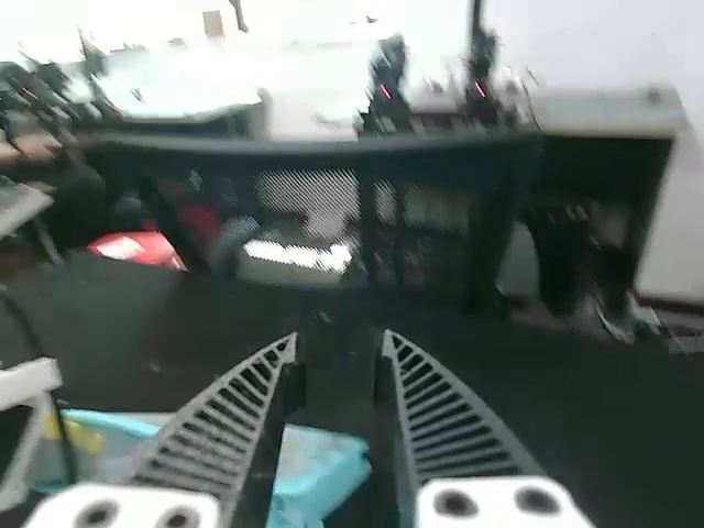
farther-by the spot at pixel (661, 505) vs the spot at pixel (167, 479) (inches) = 9.3
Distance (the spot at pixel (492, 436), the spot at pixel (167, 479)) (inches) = 2.2
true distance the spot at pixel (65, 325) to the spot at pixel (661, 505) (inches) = 23.1
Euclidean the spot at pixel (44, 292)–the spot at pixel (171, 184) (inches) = 9.6
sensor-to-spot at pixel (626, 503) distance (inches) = 12.6
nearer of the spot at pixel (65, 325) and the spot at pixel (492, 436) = spot at pixel (492, 436)
